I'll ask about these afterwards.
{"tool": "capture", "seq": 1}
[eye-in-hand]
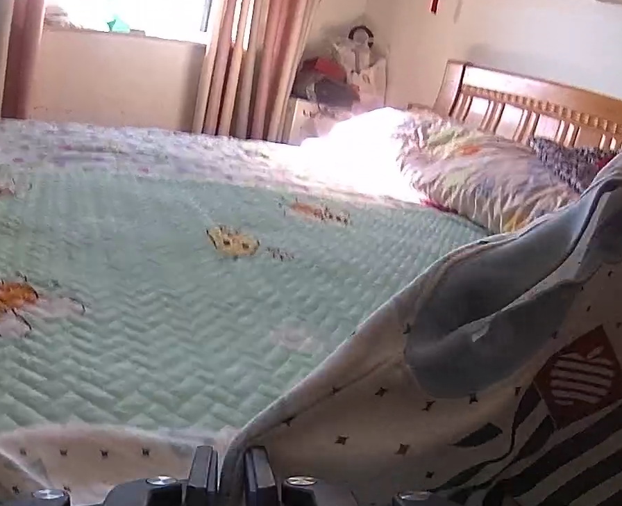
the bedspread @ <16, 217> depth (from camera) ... 59 cm
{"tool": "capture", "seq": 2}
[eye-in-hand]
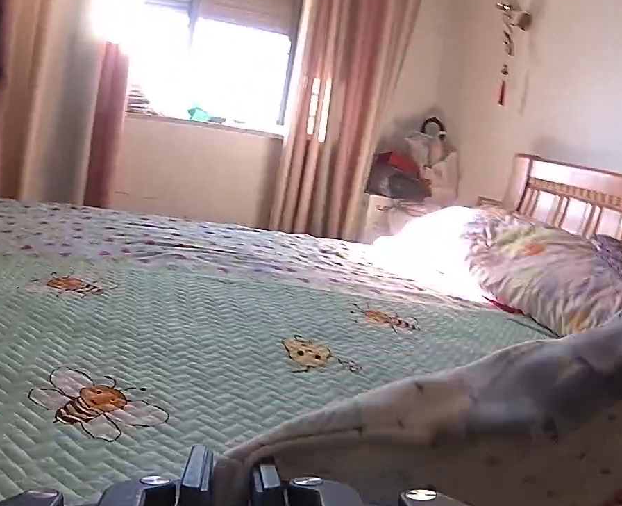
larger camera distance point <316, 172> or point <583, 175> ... Point <316, 172>
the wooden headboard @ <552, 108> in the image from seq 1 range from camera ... 168 cm
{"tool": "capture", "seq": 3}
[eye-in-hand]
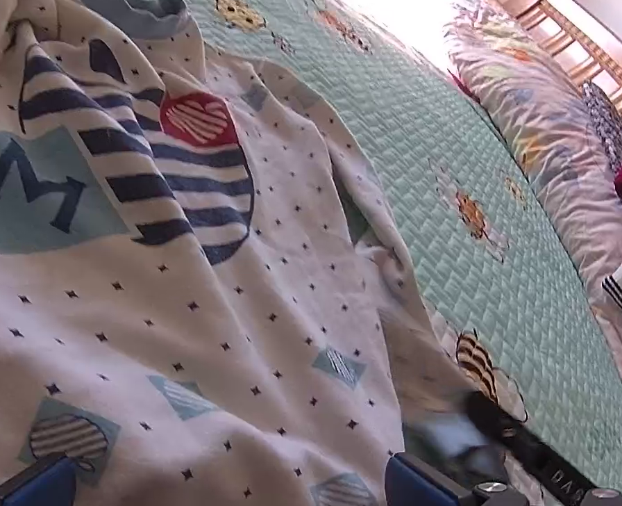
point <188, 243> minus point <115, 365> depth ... 5 cm
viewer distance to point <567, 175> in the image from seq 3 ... 95 cm
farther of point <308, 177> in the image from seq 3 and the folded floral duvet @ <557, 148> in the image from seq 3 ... The folded floral duvet @ <557, 148> in the image from seq 3
